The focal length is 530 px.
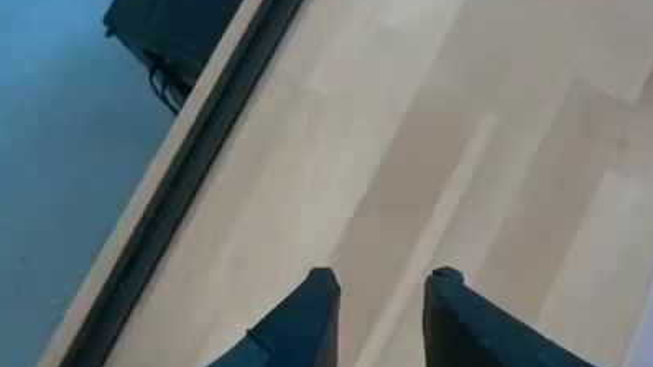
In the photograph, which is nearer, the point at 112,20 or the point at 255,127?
the point at 255,127

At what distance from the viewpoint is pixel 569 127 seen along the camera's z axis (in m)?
0.37

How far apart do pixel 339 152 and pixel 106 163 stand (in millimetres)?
952

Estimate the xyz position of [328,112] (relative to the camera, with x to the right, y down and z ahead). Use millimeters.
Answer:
(1, -49, 371)

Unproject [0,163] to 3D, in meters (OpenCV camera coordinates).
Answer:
(-0.726, -0.043, 1.187)

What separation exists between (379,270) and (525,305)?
10.1 centimetres

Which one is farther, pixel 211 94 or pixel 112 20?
pixel 112 20

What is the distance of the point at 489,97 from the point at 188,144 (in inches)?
8.21

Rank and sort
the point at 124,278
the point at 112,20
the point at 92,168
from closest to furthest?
the point at 124,278
the point at 112,20
the point at 92,168

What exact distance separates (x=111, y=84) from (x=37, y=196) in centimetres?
29.6

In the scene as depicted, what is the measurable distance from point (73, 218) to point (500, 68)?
1046mm

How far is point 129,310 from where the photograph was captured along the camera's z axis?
34.7 centimetres

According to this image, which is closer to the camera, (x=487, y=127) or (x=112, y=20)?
(x=487, y=127)

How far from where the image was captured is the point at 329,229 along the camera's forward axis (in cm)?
35.9

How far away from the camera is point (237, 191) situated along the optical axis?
36.3cm

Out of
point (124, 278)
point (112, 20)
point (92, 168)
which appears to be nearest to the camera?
point (124, 278)

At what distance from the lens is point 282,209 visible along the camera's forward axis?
0.36 meters

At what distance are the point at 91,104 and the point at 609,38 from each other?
1.11 metres

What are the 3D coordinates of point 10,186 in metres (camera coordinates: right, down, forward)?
(-0.698, 0.008, 1.176)

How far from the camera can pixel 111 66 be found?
4.003ft

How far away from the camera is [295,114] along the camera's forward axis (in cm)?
37.0

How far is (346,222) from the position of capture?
0.36 m

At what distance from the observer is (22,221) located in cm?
116.2
